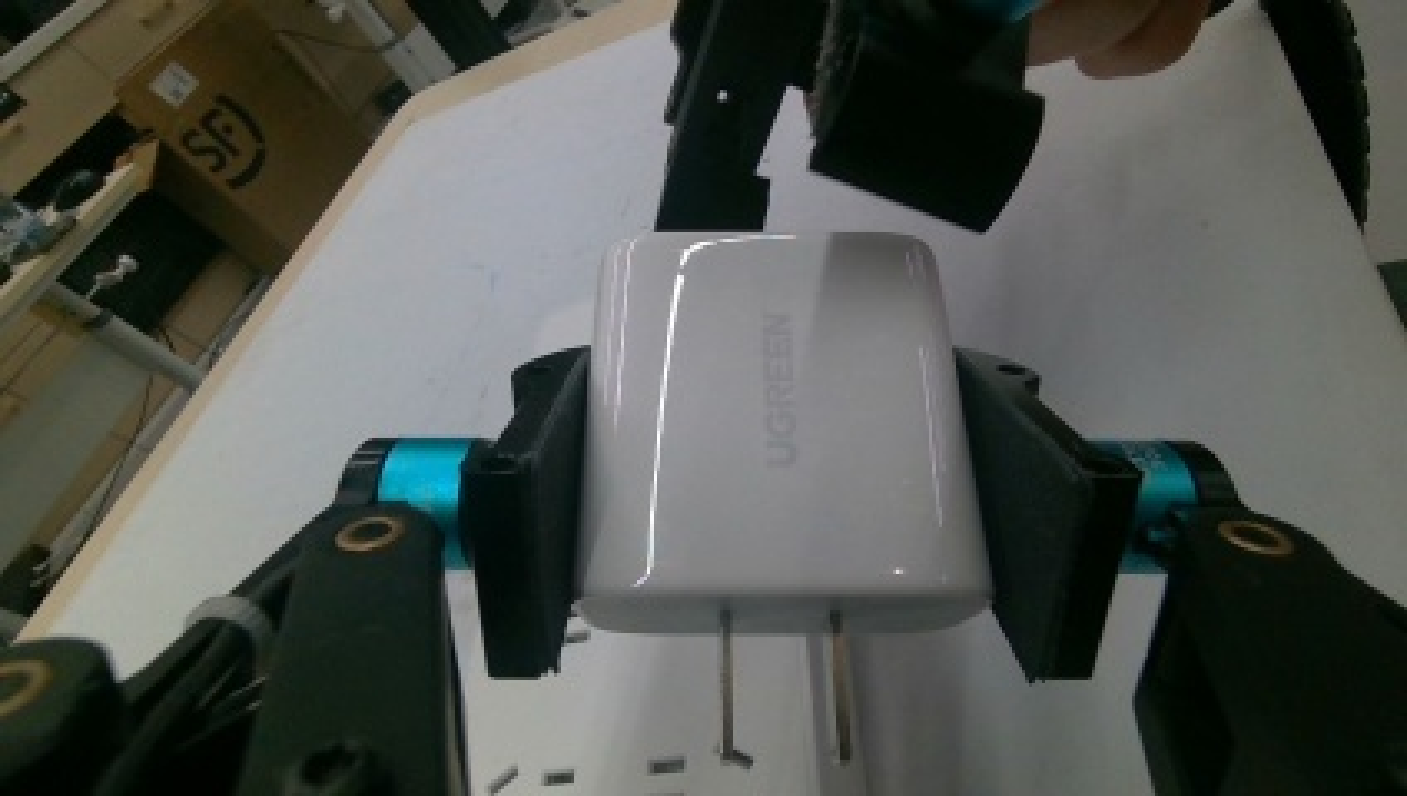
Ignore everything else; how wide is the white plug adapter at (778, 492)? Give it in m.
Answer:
0.041
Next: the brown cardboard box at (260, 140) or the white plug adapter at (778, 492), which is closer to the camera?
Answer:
white plug adapter
